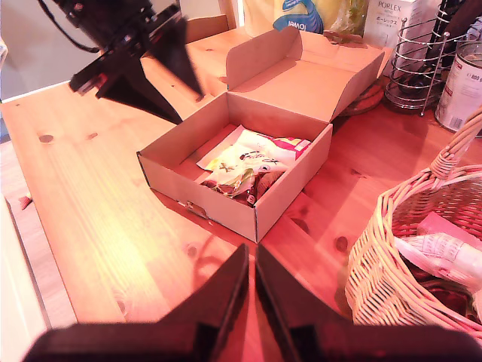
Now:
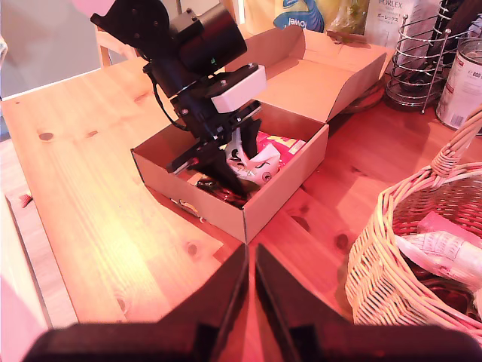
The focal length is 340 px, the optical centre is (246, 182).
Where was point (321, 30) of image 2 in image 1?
[320, 32]
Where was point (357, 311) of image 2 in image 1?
[357, 313]
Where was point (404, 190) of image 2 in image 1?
[403, 192]
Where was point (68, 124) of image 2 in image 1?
[68, 126]
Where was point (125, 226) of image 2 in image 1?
[125, 228]
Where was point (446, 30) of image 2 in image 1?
[445, 33]
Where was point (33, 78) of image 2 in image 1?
[33, 80]
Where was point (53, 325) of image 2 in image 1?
[52, 326]
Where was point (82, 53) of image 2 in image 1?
[82, 55]
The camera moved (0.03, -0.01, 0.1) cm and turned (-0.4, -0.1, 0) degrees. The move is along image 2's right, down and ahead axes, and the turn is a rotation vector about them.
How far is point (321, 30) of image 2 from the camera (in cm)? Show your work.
In image 1: (320, 32)
Lens distortion: small
With the camera's turn undone = (320, 32) rotated by (0.4, 0.1, 0) degrees = (321, 29)
Shift in y = 29 − 30 = -1 px, too small to triangulate
Depth by eye ≈ 71.6 cm
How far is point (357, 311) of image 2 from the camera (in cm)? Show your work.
In image 1: (357, 313)
Lens distortion: small
With the camera's turn undone = (357, 313) rotated by (0.4, 0.1, 0) degrees = (357, 310)
Shift in y = 310 − 311 = -1 px, too small to triangulate
Depth by eye ≈ 30.4 cm
